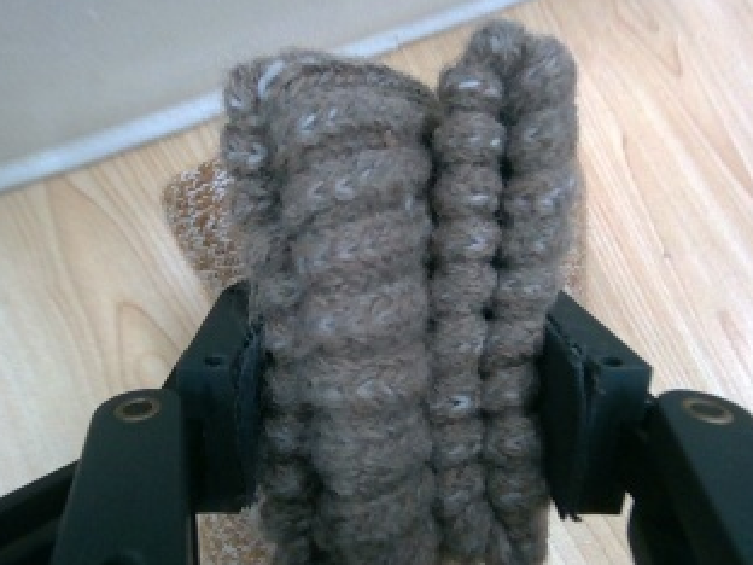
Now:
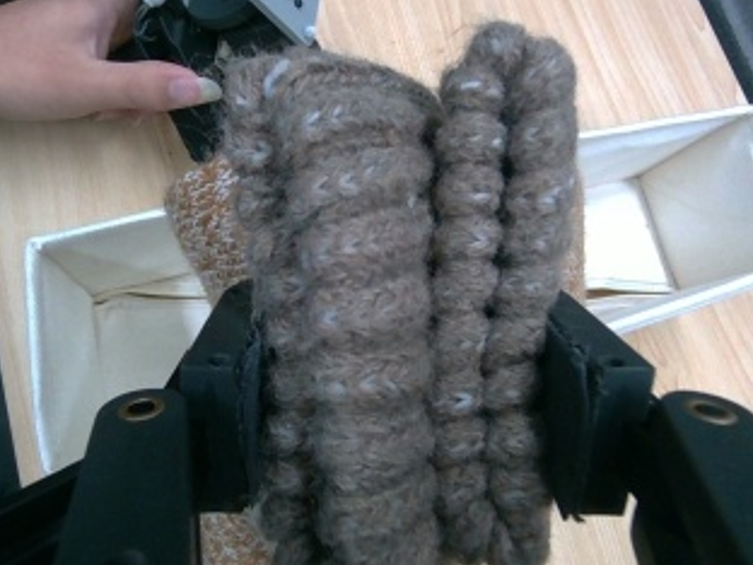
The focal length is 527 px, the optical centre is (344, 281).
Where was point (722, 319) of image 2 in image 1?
out of view
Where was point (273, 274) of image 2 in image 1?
moved
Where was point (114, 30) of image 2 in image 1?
out of view
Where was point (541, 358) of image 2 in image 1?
on the gripper
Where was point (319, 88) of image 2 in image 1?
moved
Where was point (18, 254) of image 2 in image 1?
out of view
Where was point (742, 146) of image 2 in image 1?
out of view
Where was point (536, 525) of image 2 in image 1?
on the gripper
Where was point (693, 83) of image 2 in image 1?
out of view
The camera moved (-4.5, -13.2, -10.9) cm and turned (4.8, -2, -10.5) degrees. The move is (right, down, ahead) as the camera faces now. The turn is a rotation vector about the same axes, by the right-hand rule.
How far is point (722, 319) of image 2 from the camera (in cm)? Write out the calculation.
Match in image 1: out of view, so can't triangulate
Depth ≈ 39.2 cm
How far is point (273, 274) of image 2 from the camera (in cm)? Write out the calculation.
Match in image 1: it moved, so can't triangulate
Depth ≈ 7.9 cm
